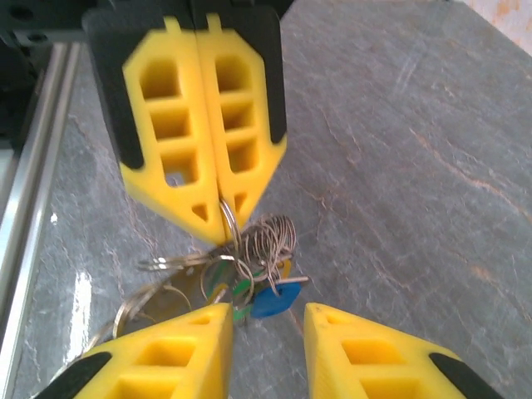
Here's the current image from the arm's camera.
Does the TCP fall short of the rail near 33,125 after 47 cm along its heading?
No.
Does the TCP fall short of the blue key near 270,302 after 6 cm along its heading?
No.
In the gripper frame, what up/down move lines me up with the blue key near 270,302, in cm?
2.6 cm down.
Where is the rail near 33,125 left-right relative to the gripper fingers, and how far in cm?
24.4 cm left.
